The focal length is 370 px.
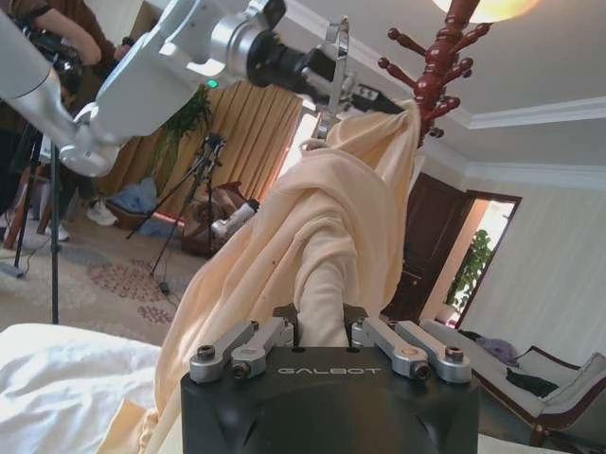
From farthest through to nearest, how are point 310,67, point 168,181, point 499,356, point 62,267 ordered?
1. point 168,181
2. point 499,356
3. point 62,267
4. point 310,67

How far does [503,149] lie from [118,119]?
4612 mm

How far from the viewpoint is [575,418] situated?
7.894 feet

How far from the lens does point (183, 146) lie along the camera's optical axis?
14.750 ft

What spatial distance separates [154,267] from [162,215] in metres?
1.464

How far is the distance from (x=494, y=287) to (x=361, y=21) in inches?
124.55

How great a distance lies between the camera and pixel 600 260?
330.3 centimetres

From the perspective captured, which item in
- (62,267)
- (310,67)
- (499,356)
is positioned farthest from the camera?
(499,356)

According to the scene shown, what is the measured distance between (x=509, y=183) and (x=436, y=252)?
1282 mm

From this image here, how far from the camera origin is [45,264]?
2237 mm

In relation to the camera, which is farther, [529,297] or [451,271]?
[451,271]

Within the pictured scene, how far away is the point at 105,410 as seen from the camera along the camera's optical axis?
536 millimetres

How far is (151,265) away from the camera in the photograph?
10.014ft

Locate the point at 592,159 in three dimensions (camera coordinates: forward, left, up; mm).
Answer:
(3488, -2791, 672)

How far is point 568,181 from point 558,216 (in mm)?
395

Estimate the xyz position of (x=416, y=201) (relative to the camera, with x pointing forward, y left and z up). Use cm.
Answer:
(491.8, -155.8, 37.1)

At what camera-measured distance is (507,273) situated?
4.105 meters

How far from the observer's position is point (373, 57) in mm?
3586

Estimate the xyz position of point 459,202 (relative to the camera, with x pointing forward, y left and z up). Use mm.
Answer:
(5154, -2246, 376)

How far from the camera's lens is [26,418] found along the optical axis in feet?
1.581

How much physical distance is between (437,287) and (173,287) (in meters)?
3.875
